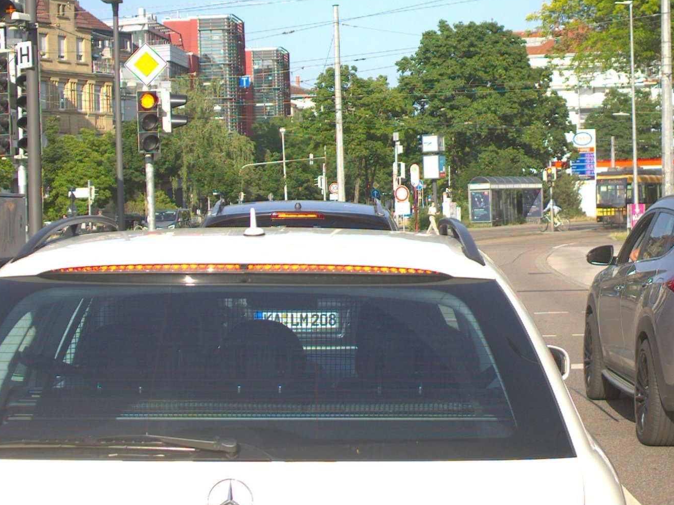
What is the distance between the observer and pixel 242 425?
3496mm

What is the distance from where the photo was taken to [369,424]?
11.4ft

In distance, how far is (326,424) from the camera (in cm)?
351

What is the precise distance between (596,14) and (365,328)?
6812 centimetres

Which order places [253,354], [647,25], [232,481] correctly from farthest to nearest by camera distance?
[647,25], [253,354], [232,481]

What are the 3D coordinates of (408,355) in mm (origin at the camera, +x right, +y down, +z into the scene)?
(148, 211, 3576)

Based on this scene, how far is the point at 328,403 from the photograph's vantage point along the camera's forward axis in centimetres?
345

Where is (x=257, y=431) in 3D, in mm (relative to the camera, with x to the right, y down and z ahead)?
(-160, 358, 3498)

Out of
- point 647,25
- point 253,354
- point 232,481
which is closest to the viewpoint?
point 232,481

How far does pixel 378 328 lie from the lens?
11.9 feet

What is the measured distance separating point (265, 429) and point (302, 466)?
126 millimetres

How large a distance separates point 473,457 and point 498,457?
97 millimetres

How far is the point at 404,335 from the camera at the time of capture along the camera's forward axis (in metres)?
3.64

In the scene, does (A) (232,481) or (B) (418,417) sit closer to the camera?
(A) (232,481)

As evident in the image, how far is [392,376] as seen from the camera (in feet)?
12.0

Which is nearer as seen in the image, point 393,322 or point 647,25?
point 393,322

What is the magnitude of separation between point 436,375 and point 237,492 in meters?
0.51

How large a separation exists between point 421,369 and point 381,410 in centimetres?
12

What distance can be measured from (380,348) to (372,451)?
11.8 inches

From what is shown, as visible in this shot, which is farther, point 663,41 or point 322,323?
point 663,41

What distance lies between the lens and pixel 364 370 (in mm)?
3560

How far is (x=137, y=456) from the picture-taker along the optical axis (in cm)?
332

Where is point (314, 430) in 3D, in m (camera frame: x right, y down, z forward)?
(-0.05, 0.35, 3.47)
